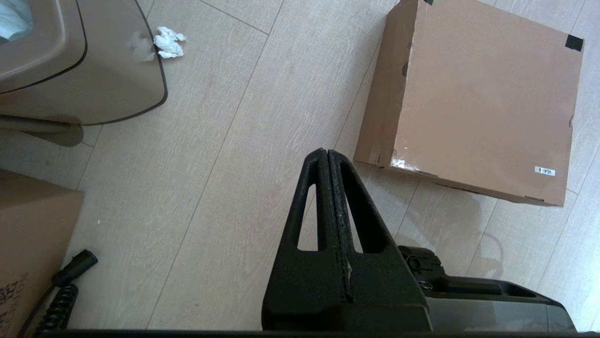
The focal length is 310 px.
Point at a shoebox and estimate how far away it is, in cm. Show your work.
Pixel: (483, 98)
Opposite edges: (375, 72), (572, 119)
Span in the image = sqrt((572 - 375)^2 + (119 - 72)^2) = 203 px
Actual span: about 37.5 cm
Distance from the camera = focal length * actual span / span in the image = 310 * 37.5 / 203 = 57.3 cm
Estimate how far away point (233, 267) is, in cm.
63.8
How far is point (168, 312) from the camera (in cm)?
62.0
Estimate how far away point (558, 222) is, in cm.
77.3
